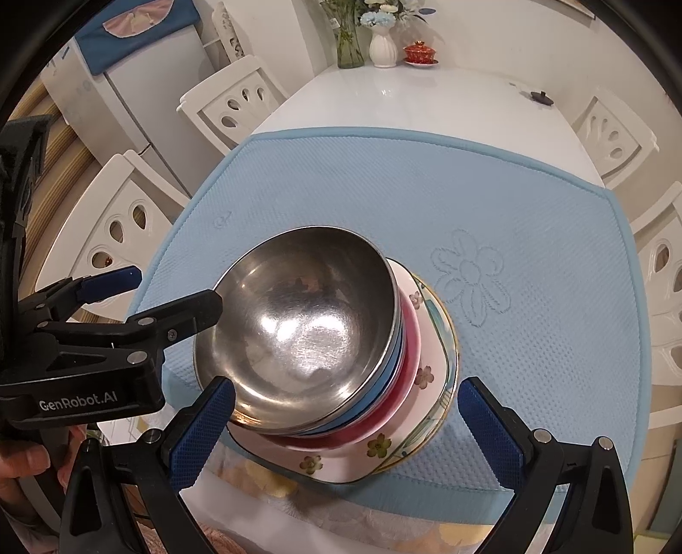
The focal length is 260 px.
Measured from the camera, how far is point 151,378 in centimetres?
7.8

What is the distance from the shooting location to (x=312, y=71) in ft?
2.001

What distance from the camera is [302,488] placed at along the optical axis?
0.566 feet

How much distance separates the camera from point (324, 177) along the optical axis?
34.2 cm

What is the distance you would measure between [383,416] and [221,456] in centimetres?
18.3

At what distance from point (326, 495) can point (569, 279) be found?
317mm

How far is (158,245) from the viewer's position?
434mm

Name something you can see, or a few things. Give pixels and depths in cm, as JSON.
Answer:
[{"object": "blue mat", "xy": [533, 204], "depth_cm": 25.8}]

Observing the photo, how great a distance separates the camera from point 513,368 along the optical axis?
188 mm

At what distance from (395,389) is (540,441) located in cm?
8.6

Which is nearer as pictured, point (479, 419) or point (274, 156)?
point (479, 419)

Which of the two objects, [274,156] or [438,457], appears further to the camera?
[274,156]

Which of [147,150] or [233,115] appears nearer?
[233,115]

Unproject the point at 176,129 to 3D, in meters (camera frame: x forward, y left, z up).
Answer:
(0.697, 0.568, 0.530)

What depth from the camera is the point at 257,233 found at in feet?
1.024

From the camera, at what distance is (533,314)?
20.4cm

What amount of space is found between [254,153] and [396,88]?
14.04 inches

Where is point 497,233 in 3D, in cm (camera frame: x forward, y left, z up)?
(25.6, -17.2, 5.2)
